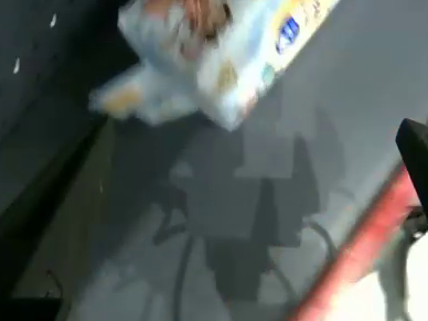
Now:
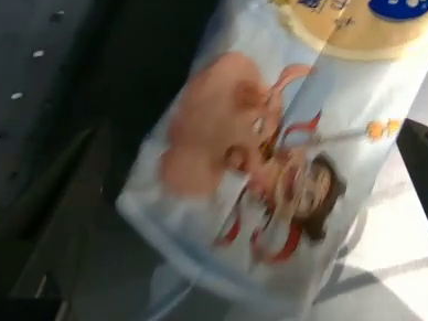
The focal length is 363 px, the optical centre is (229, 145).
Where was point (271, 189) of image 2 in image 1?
[197, 18]
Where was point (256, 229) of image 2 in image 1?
[185, 40]
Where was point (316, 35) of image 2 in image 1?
out of view
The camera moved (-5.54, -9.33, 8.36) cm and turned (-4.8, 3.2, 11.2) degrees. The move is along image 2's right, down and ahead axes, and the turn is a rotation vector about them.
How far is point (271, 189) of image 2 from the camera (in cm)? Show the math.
Match in image 1: (197, 18)
Lens distortion: small
With the camera's turn undone = (197, 18) rotated by (4.8, -3.2, -11.2) degrees = (147, -7)
Disparity in y = -7 − 189 = -196 px
Pixels from centre = -7 − 145 = -152 px
Depth = (focal length × move down − pixels from centre × move ahead) ÷ disparity = (363 × (-9.33) − (-152) × 8.36) ÷ (-196) = (-3386.79 − (-1270.72)) ÷ (-196) = -2116.07 ÷ (-196) = 10.8 cm
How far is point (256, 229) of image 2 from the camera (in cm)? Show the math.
Match in image 1: (185, 40)
Lens distortion: small
With the camera's turn undone = (185, 40) rotated by (4.8, -3.2, -11.2) degrees = (139, 18)
Disparity in y = 18 − 229 = -211 px
Pixels from centre = 18 − 145 = -127 px
Depth = (focal length × move down − pixels from centre × move ahead) ÷ disparity = (363 × (-9.33) − (-127) × 8.36) ÷ (-211) = (-3386.79 − (-1061.72)) ÷ (-211) = -2325.07 ÷ (-211) = 11.0 cm
